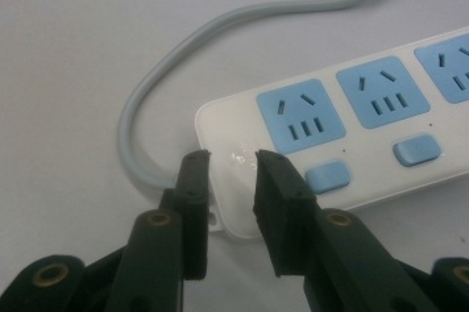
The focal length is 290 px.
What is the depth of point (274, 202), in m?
0.081
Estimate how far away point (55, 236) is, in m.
0.158
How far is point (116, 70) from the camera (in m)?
0.195
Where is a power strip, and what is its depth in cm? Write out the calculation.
Location: (373, 121)
Edge pixels: (334, 66), (373, 202)
Apparent size = √((373 − 334)² + (202 − 66)²) = 141 px
Real size ≈ 7.0 cm
Depth = focal length × real size ÷ apparent size = 290 × 7.0 ÷ 141 = 14.4 cm
